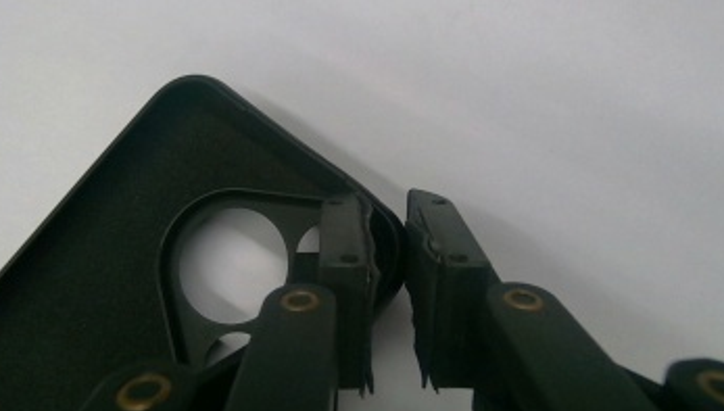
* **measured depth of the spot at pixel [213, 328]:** 9.3 cm.
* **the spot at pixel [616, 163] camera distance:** 12.9 cm.
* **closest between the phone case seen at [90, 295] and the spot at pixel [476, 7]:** The phone case seen at [90, 295].
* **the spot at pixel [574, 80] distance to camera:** 13.6 cm.
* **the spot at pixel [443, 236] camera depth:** 8.1 cm.
